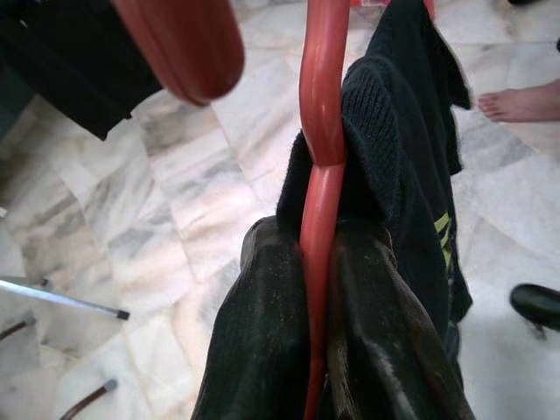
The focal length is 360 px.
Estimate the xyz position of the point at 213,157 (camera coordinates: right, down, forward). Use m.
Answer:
(-0.241, -0.171, 1.188)

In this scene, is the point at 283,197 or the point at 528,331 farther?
the point at 528,331

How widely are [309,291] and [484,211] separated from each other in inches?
33.71

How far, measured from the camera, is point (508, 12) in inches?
40.12

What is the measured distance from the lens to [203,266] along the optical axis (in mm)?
1007

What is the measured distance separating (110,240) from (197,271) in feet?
1.327

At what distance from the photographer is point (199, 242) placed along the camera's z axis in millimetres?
1049

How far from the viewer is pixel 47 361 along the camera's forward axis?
106.9cm

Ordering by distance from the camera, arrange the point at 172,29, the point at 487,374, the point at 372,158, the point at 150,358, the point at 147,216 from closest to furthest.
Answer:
the point at 172,29 < the point at 372,158 < the point at 487,374 < the point at 150,358 < the point at 147,216

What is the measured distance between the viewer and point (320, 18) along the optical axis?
6.4 centimetres

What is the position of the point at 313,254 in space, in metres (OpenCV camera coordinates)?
(0.006, 0.010, 0.073)

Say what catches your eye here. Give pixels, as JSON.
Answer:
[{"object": "red plastic hanger", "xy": [321, 157]}]

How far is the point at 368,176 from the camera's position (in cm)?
8.0

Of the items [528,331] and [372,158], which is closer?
[372,158]

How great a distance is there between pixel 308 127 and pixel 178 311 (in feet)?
3.283

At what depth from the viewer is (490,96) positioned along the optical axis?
921 mm

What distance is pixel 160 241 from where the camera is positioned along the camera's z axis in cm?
111.1

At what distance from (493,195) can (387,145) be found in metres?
0.859
